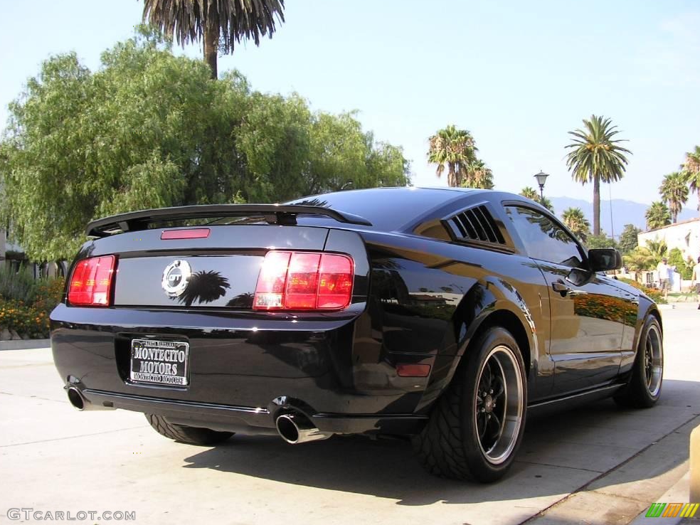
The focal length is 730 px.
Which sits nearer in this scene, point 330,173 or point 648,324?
point 648,324

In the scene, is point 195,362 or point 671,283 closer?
point 195,362

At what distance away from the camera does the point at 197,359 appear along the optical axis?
3.12 m

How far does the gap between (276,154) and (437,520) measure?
25596mm

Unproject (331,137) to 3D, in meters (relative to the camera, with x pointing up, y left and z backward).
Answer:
(6.12, 0.92, -36.01)

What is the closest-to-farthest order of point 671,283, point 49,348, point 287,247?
point 287,247
point 49,348
point 671,283

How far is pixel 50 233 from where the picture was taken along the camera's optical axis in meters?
24.8

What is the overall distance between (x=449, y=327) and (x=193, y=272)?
45.7 inches

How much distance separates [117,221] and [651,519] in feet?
9.14

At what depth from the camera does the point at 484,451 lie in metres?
3.60

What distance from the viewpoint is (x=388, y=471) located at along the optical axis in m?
3.86

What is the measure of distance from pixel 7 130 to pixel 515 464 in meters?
25.6

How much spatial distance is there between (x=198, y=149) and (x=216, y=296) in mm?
24111

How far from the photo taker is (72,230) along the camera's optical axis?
25.0 m

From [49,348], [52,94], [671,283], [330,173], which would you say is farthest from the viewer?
[671,283]

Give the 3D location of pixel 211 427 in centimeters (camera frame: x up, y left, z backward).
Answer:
(-73, 61, -326)

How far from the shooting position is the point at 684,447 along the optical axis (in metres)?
4.42

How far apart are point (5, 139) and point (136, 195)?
19.3 feet

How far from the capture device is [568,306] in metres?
4.39

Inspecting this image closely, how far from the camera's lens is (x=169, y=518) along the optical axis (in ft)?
10.2

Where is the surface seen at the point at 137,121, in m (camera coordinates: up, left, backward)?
(4.57, 6.87, -23.82)

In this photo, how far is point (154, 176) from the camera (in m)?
23.5

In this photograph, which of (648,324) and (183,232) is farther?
(648,324)
